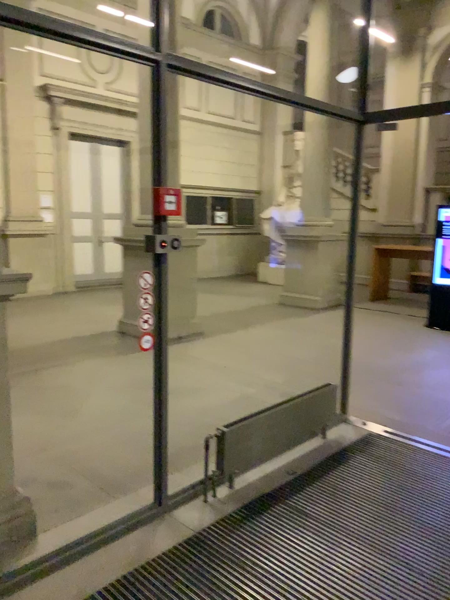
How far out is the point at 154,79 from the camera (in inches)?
93.3

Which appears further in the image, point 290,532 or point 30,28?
point 290,532

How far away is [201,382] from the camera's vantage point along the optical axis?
15.6 feet

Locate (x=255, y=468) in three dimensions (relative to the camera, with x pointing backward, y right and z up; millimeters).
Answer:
(-3096, 195, -1091)

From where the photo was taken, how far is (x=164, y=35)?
2.37 metres

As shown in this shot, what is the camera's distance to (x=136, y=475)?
304 cm

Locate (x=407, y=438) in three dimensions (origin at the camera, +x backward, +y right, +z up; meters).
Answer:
(-3.68, 1.36, -1.07)

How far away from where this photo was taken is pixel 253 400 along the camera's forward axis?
4.56 meters

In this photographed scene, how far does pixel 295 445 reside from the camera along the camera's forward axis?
11.3 ft

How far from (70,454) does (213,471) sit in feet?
3.44

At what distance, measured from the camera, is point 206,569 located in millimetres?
2244

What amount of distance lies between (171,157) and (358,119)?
1.77 metres

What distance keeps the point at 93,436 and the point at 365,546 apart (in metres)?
2.01

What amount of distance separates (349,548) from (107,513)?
1.24 m

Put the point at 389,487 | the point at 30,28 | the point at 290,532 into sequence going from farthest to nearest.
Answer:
the point at 389,487, the point at 290,532, the point at 30,28

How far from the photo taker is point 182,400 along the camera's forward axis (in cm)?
431

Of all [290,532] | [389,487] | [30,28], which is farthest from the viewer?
[389,487]

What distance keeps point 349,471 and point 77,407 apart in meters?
2.23

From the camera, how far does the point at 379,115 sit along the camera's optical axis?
11.9 ft

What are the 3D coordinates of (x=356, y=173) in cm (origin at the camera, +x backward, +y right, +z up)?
(-373, 99, 90)

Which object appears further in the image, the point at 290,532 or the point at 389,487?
the point at 389,487

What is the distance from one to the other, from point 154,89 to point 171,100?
10 cm
